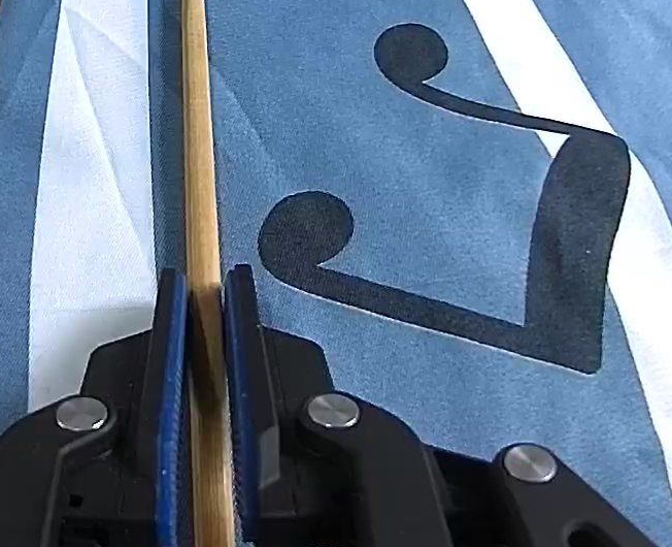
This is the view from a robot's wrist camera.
From this vantage point, how far off is the spot at pixel (x=70, y=69) (cm)? No need to be exact. -> 16 cm.
Depth comparison between the spot at pixel (x=392, y=100) and the spot at pixel (x=417, y=268): which is farther? -> The spot at pixel (x=392, y=100), by depth.
Which lies at a shorter distance from the camera: the spot at pixel (x=297, y=474) or the spot at pixel (x=313, y=149)? -> The spot at pixel (x=297, y=474) is nearer.
Taking 11 cm as the threshold, is the spot at pixel (x=221, y=152) beyond it from the camera? Reply YES or NO. -> YES
What depth would a depth sensor at the camera report for the spot at pixel (x=175, y=113) (cm)? No need to be exact. -> It's roughly 16 cm from the lens.
